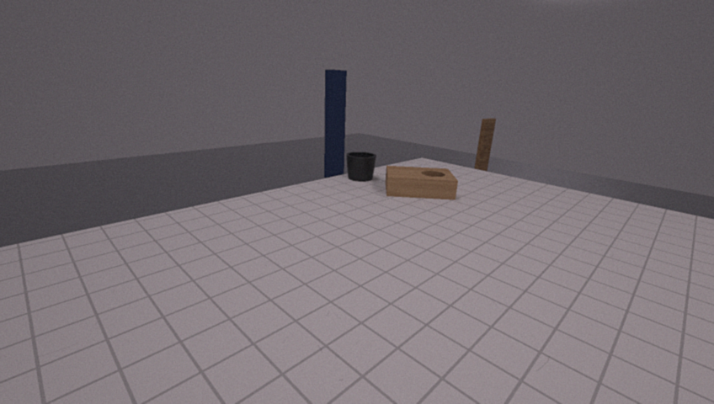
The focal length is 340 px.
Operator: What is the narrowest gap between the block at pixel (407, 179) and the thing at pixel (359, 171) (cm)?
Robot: 2.5 cm
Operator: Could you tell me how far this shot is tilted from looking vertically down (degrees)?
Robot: 71 degrees
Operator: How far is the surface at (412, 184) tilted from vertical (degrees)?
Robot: 0 degrees
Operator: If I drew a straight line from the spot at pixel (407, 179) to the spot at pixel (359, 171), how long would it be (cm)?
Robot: 11.2 cm
